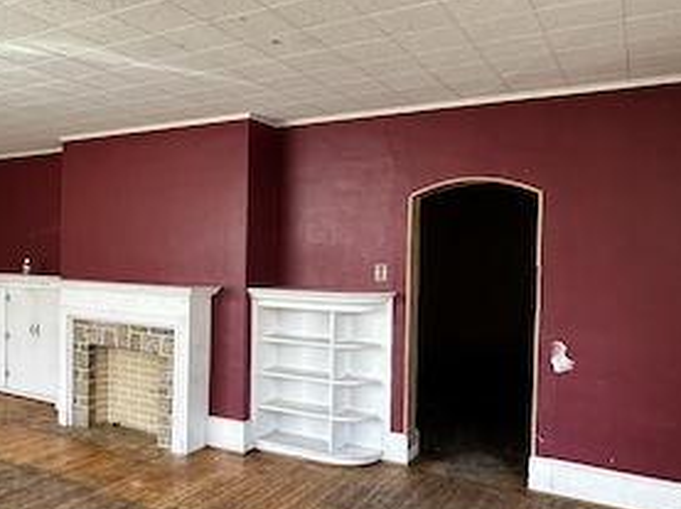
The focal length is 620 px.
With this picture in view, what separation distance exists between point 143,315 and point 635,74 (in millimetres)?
4105

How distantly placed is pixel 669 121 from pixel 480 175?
123cm

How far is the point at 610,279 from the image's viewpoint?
4.81m

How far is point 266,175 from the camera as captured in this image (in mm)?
5546

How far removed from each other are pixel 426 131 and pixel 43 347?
15.2ft

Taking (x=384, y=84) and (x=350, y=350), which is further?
(x=350, y=350)

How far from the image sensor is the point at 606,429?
4.77 m

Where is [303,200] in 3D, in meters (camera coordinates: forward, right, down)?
(5.66, -0.41, -0.49)

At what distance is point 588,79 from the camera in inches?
184

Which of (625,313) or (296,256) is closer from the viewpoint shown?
(625,313)

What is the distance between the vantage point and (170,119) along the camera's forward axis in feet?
17.6

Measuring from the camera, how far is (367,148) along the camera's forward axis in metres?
5.45

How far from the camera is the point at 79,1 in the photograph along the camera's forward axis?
9.15 feet

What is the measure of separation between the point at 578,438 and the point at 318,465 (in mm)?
1921

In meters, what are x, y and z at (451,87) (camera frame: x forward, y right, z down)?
(4.71, 0.72, -1.20)

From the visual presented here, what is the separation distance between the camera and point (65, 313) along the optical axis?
18.3 ft

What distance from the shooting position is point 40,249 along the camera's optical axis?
721 cm

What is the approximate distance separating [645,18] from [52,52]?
3.23 meters

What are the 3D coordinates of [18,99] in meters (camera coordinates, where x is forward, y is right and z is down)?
(4.51, -2.58, -1.23)

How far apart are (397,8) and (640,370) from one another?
307 cm
